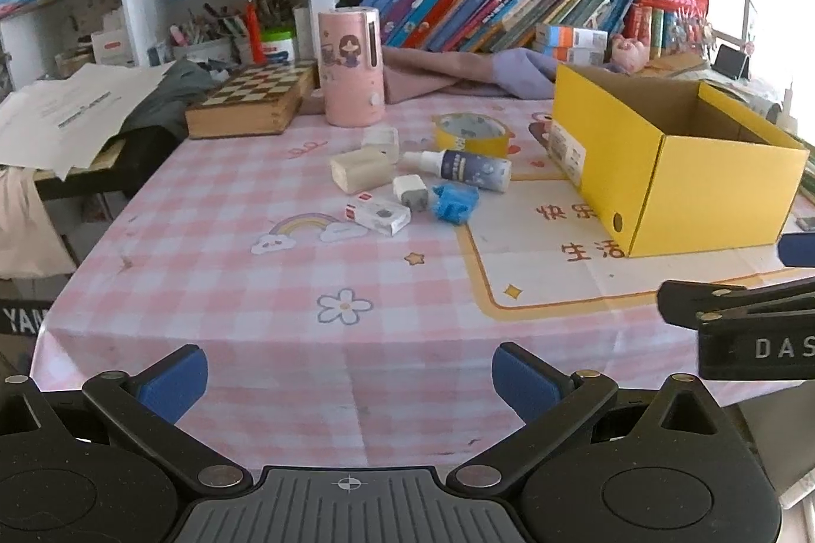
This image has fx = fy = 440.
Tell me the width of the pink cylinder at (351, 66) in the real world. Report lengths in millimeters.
Roughly 87 millimetres.

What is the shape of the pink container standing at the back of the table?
A cylinder

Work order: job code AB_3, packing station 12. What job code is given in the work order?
The job code is AB_3.

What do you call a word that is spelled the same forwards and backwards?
A palindrome

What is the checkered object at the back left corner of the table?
A wooden chessboard box

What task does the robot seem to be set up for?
Picking up small tabletop items

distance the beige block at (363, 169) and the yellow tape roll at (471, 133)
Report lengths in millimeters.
Roughly 136 millimetres.

